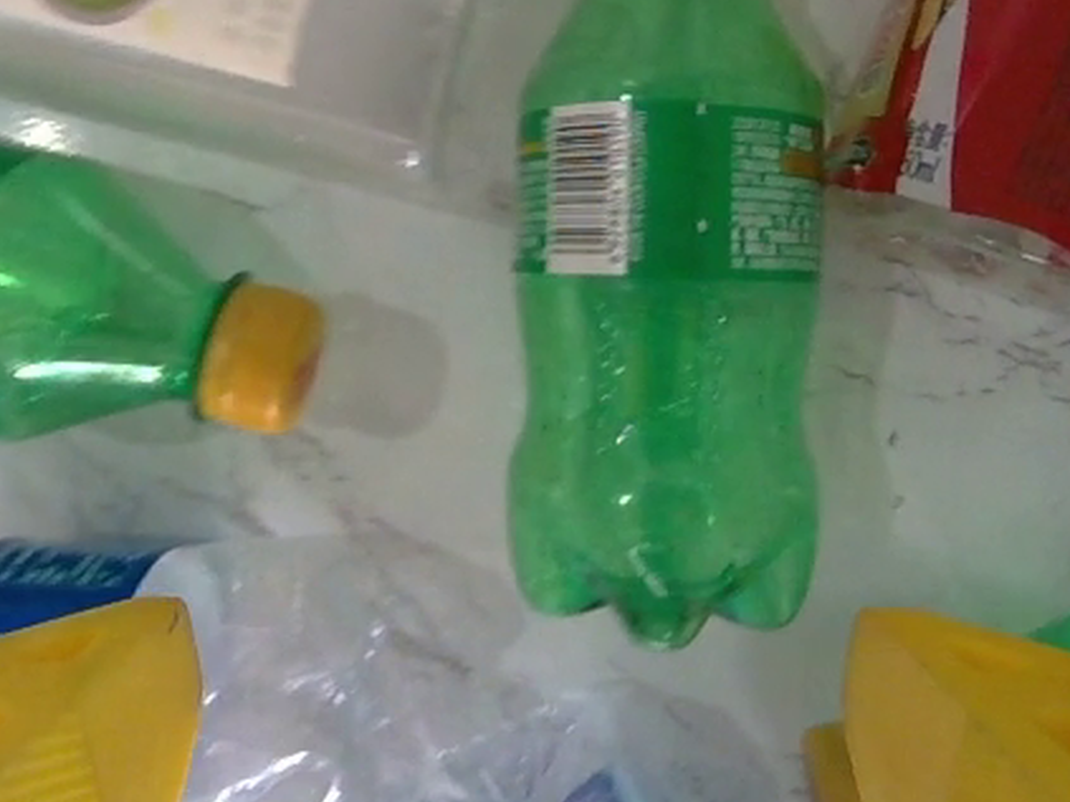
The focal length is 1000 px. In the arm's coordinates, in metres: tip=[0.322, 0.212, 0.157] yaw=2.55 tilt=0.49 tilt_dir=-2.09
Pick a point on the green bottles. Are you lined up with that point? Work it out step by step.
Green bottles: pixel (664, 340)
Going straight down, the gripper lands at: (544, 489)
Offset right in the image: about 0.022 m
Offset up in the image: about 0.028 m
Image right, in the arm's axes = (cos(yaw), sin(yaw)) = (cos(2.55), sin(2.55)) = (-0.830, 0.558)
Image up, in the arm's axes = (-sin(yaw), cos(yaw)) = (-0.558, -0.830)
Move = offset right * image right + offset up * image up = 0.022 * (-0.830, 0.558) + 0.028 * (-0.558, -0.830) = (-0.034, -0.011) m
Target = tip + move = (0.322, 0.212) + (-0.034, -0.011) = (0.288, 0.201) m
Distance to move = sqrt((-0.034)^2 + (-0.011)^2) = 0.036 m
Lined up (within 0.02 m)? 0.036 >= 0.02, so no
